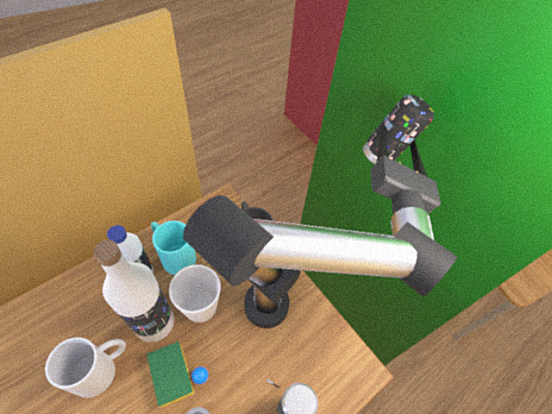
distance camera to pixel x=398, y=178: 56.8 centimeters.
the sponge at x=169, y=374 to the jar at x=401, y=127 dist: 59.1 centimeters.
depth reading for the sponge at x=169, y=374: 66.1 centimeters.
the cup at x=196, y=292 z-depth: 76.6 centimeters.
